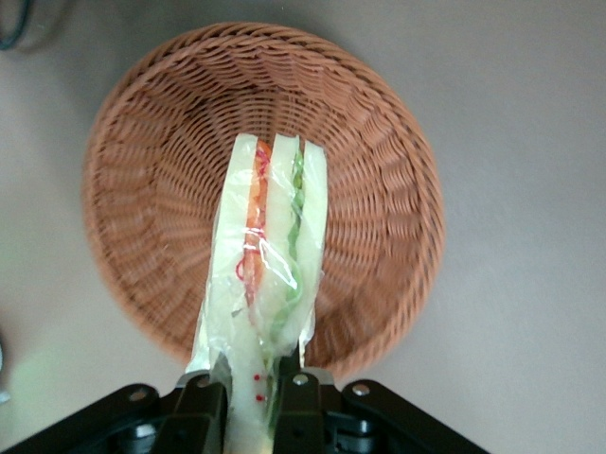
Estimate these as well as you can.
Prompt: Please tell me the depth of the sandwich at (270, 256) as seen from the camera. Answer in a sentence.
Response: Along the camera's viewing axis, the sandwich at (270, 256) is 15.3 cm out.

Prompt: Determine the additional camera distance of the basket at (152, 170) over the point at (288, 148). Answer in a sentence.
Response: The distance from the camera to the basket at (152, 170) minus the distance to the point at (288, 148) comes out to 15.0 cm.

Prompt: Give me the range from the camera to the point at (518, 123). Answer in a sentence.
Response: The distance from the camera to the point at (518, 123) is 27.7 cm.

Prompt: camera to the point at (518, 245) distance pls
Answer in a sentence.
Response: The point at (518, 245) is at a depth of 30.2 cm.

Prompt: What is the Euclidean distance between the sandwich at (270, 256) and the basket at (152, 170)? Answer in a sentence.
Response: The Euclidean distance from the sandwich at (270, 256) to the basket at (152, 170) measures 22.7 cm.

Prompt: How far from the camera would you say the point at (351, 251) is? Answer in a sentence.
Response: Along the camera's viewing axis, the point at (351, 251) is 31.5 cm out.

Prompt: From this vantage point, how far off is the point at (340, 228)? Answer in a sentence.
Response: The point at (340, 228) sits 30.9 cm from the camera.

